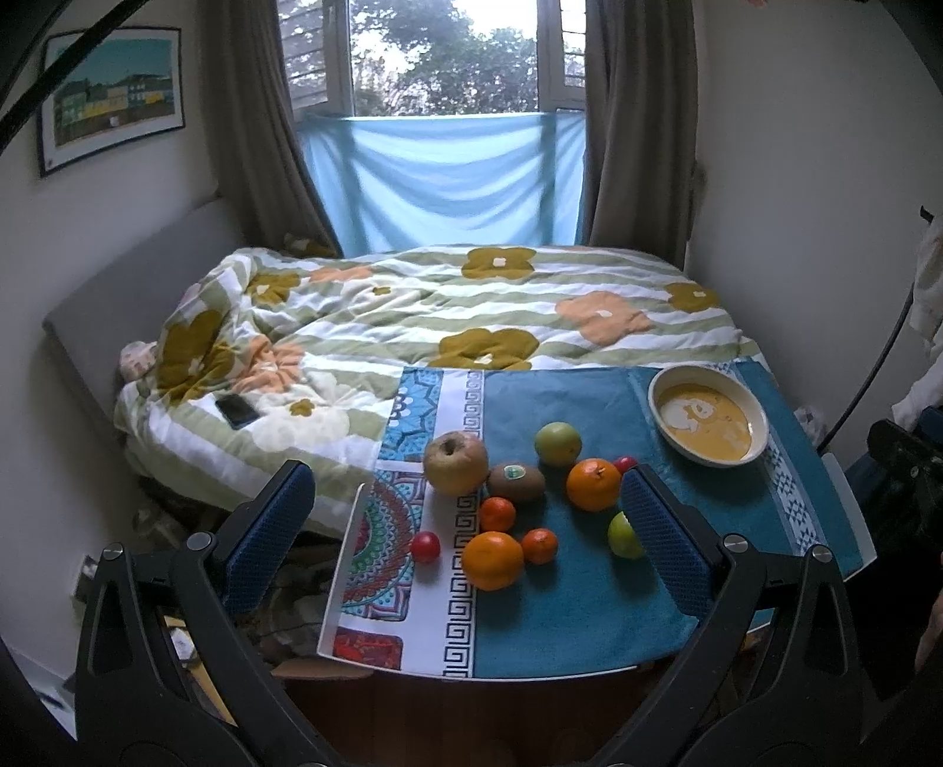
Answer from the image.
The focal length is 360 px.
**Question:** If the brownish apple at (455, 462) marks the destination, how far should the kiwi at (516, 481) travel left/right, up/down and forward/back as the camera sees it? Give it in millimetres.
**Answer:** Left: 63 mm / up: 24 mm / back: 5 mm.

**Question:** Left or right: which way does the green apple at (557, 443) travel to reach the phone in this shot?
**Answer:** Left.

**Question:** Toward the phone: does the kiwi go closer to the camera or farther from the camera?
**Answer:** Farther.

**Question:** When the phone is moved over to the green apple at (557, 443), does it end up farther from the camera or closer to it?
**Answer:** Closer.

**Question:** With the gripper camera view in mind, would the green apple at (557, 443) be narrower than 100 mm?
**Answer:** Yes.

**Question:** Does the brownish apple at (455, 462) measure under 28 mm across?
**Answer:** No.

